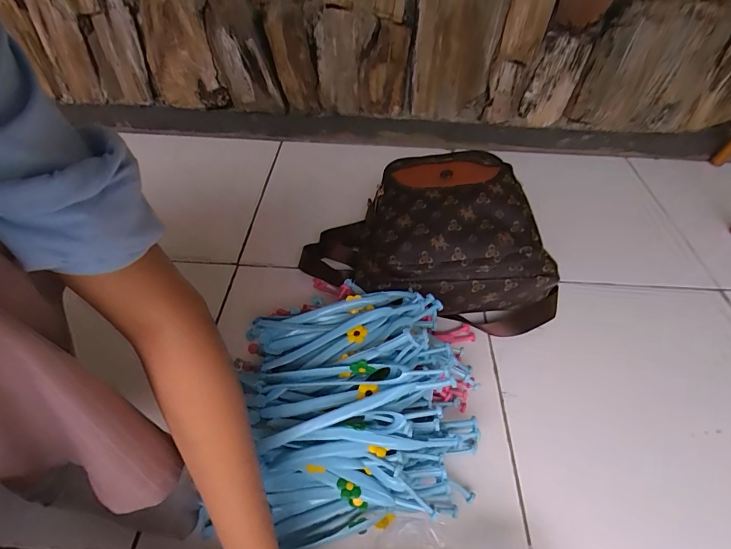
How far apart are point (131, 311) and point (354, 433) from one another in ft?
0.700

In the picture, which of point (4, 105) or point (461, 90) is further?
point (461, 90)

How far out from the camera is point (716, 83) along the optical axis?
0.767 meters

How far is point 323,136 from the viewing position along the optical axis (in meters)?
0.876

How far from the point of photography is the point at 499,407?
0.494 m

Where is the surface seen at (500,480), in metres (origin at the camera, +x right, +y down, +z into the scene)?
(0.152, 0.231, 0.440)

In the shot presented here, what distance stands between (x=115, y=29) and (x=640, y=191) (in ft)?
3.672

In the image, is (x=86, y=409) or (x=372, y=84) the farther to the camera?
(x=372, y=84)

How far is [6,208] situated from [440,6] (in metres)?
0.719

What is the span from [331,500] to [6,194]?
347mm

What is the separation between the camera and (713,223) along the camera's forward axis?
2.989 feet

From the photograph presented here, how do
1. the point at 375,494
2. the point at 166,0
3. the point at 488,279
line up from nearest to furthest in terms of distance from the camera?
the point at 375,494 → the point at 488,279 → the point at 166,0

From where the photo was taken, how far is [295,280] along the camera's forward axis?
62.4 cm

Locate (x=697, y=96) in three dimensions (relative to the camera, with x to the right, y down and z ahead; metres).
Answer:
(0.665, -0.356, 0.784)

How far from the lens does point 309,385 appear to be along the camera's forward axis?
0.396 meters

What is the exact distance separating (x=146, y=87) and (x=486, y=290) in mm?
800

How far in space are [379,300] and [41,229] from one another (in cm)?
33.7

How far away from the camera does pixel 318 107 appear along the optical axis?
841mm

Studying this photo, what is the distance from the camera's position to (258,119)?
0.855m

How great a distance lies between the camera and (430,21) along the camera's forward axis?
2.314ft

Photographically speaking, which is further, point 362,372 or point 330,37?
point 330,37

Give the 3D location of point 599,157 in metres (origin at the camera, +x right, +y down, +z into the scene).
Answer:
(0.519, -0.260, 0.869)

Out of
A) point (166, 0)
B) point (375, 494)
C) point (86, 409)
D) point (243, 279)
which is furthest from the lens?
point (166, 0)
